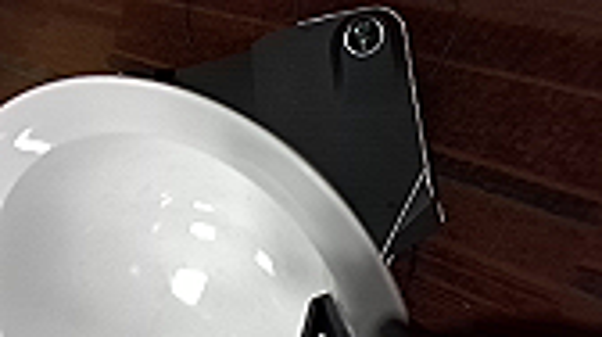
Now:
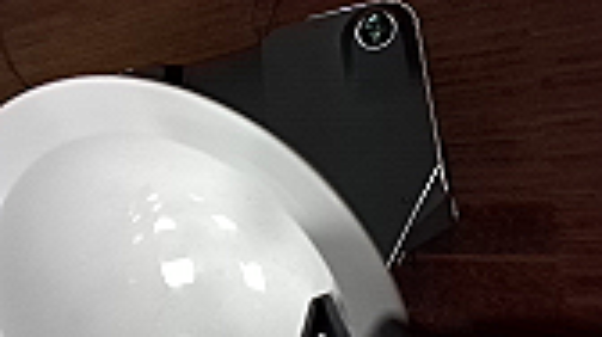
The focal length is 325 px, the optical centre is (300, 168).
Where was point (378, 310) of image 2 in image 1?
moved
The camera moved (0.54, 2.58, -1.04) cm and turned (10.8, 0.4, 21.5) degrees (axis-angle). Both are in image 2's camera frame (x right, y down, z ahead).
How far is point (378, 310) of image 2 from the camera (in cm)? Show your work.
In image 1: it moved, so can't triangulate
Estimated depth ≈ 11.1 cm
